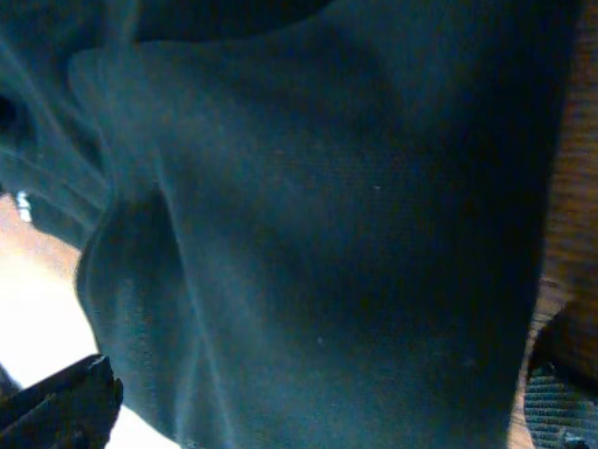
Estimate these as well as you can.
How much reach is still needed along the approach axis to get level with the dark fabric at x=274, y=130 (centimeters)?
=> About 3.2 cm
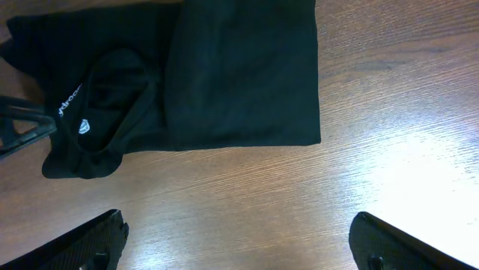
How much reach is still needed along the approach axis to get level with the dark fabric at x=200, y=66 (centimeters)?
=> About 17.6 cm
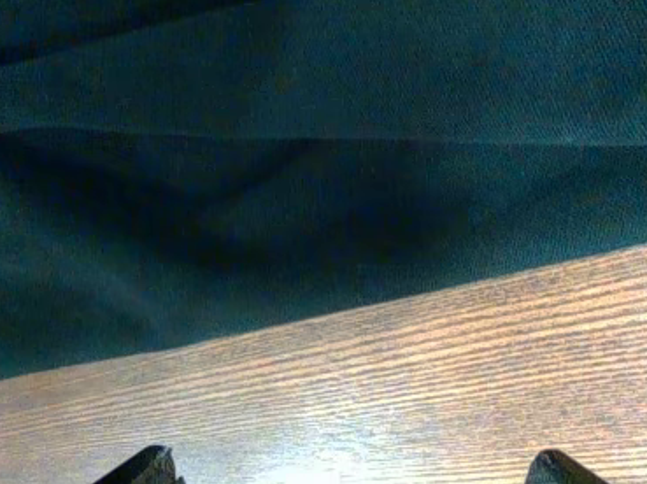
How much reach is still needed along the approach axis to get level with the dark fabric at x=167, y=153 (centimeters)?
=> About 12.4 cm
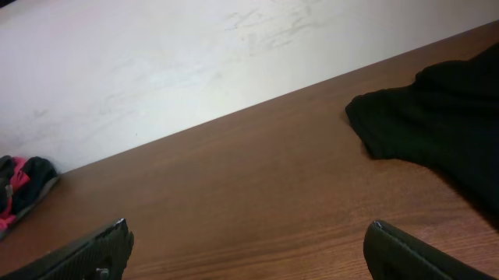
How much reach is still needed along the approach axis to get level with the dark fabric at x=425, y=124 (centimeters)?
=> About 25.3 cm
